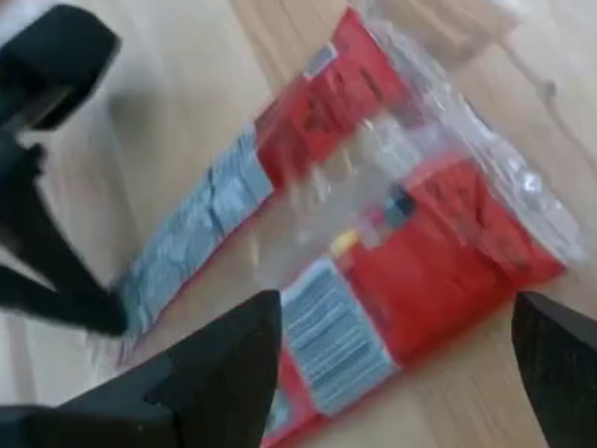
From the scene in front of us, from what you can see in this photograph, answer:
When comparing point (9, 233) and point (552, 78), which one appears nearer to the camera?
point (552, 78)

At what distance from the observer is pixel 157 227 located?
0.711 feet

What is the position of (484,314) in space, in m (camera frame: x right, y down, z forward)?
(0.052, 0.025, 0.130)

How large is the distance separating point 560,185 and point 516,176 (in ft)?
0.04

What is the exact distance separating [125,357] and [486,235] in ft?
0.52

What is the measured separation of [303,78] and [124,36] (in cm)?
12.9

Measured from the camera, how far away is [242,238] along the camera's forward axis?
18.3cm

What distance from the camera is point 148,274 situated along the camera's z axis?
21.1 centimetres

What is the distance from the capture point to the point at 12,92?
8.09 inches

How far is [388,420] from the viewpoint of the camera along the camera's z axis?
146 millimetres

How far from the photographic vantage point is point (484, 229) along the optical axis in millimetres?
128

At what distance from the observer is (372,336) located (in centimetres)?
14.1

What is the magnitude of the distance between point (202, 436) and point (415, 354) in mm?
85

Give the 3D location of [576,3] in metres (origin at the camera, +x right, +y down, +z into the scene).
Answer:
(0.081, -0.064, 0.133)

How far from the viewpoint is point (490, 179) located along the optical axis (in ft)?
0.43

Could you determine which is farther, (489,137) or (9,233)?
(9,233)
